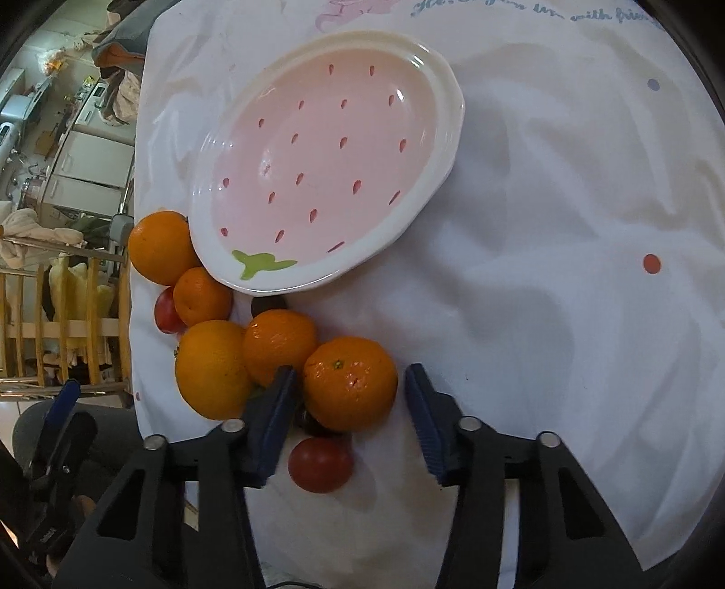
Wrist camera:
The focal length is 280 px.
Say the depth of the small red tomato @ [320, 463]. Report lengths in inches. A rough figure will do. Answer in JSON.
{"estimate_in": 4}
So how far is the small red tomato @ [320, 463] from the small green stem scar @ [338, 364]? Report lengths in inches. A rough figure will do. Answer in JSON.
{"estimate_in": 2}
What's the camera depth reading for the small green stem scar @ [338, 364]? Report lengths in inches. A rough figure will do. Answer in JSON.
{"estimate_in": 4}
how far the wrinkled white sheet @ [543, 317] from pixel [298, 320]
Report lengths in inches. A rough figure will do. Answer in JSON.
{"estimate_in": 4}
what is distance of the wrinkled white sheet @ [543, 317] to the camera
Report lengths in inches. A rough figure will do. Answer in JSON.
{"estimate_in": 4}
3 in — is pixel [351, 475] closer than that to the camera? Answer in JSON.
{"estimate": false}
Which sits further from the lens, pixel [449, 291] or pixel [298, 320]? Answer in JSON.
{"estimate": "pixel [298, 320]"}
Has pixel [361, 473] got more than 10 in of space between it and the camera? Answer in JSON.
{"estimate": false}
